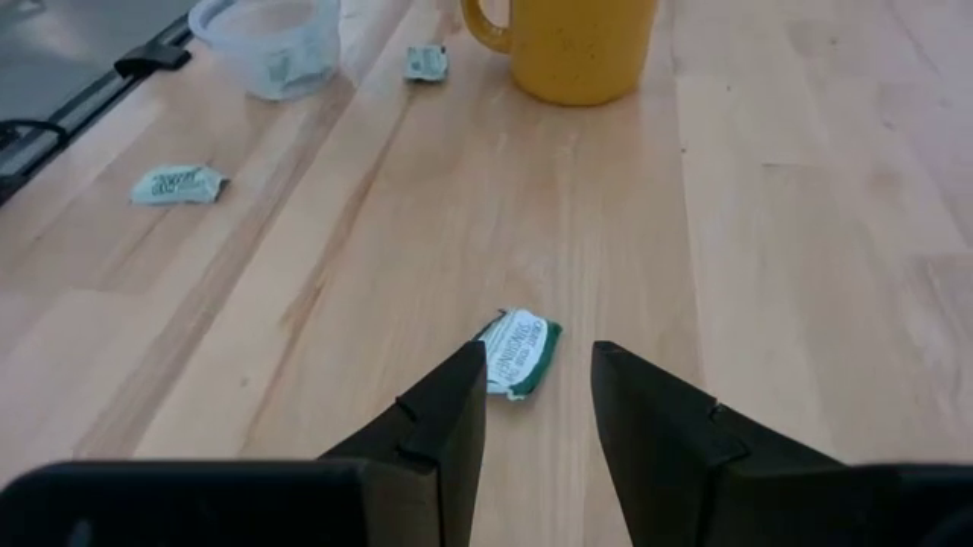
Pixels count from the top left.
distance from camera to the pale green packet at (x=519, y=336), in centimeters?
The pale green packet at (x=519, y=336) sits about 22.5 centimeters away.

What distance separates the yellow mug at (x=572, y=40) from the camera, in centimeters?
Roughly 30.9 centimeters from the viewpoint.

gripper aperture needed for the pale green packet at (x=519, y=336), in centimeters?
The pale green packet at (x=519, y=336): about 3.4 centimeters.

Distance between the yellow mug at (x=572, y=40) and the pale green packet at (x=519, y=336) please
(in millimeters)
I get 198 millimeters.

